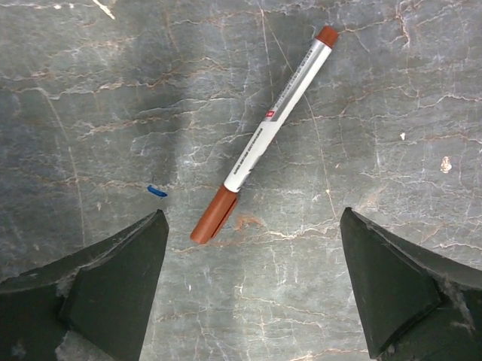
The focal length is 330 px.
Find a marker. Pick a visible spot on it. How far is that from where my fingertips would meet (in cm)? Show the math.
Where the fingertips would meet: at (254, 218), depth: about 15.0 cm
Marker: at (211, 222), depth: about 19.7 cm
Ahead = object depth - fingertip depth = 19.7 - 15.0 = 4.7 cm
Right of the fingertips: about -2.6 cm
Down from the fingertips: about 0.8 cm
Straight-line distance = sqrt(ahead^2 + right^2 + down^2) = sqrt(4.7^2 + (-2.6)^2 + 0.8^2) = 5.4 cm
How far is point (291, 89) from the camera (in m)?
0.167
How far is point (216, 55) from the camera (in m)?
0.169
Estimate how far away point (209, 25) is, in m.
0.164
